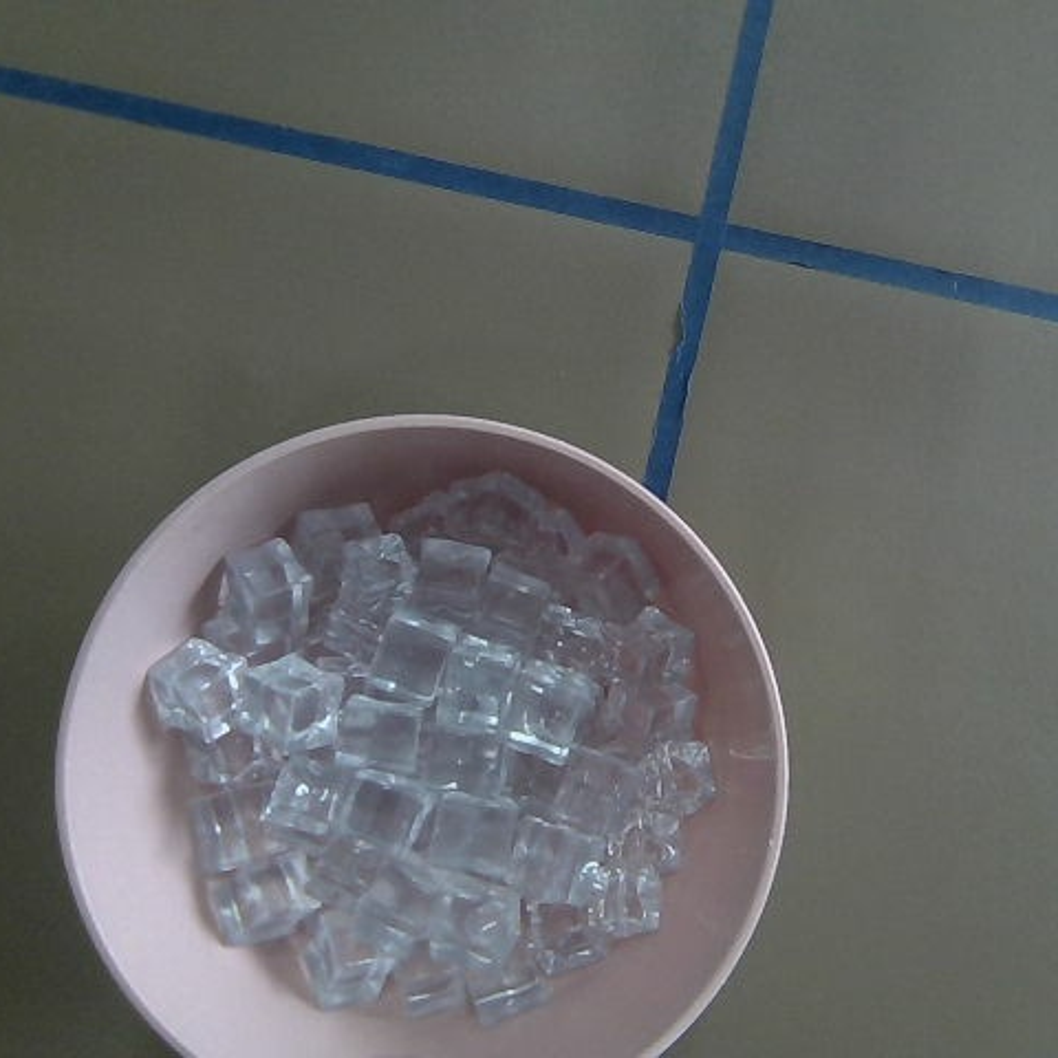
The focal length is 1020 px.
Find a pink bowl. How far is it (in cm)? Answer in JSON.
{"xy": [217, 1001], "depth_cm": 30.4}
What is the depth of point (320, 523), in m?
0.33
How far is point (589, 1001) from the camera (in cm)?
32.7
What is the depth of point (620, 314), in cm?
38.4
